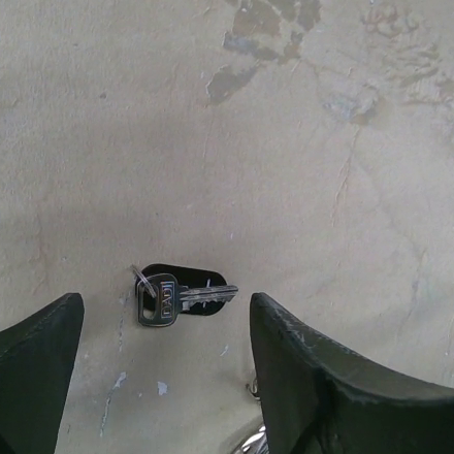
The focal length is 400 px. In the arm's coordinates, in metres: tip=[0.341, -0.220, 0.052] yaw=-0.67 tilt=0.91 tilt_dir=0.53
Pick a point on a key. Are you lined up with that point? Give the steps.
Key: pixel (174, 298)
Going straight down, the gripper lands at: (133, 289)
Gap right in the image ≈ 0.019 m
Gap up in the image ≈ -0.005 m
Image right, in the arm's axes = (cos(yaw), sin(yaw)) = (cos(-0.67), sin(-0.67)) = (0.784, -0.621)
Image up, in the arm's axes = (-sin(yaw), cos(yaw)) = (0.621, 0.784)
Move = gap right × image right + gap up × image up = 0.019 × (0.784, -0.621) + (-0.005) × (0.621, 0.784) = (0.012, -0.016) m
New position = tip + move = (0.341, -0.220) + (0.012, -0.016) = (0.353, -0.236) m
Length of the move = √(0.012² + (-0.016)²) = 0.02000 m
Lined up (within 0.02 m)? 0.02000 ≥ 0.02, so no
